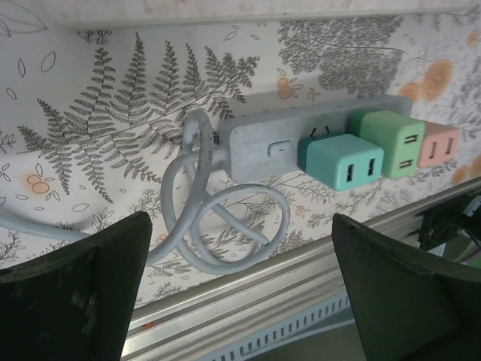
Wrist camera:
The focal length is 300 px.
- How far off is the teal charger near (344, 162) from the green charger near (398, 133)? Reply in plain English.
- I'd say 1.6 in.
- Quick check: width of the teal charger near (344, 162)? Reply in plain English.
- Probably around 2.3 in.
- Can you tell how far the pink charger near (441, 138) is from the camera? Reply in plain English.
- It's about 8.2 in away.
